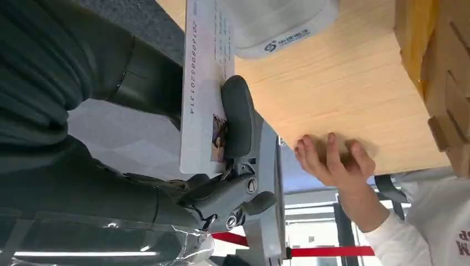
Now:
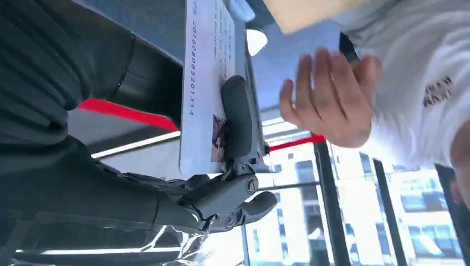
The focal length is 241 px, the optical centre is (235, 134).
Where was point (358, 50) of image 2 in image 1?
[398, 183]
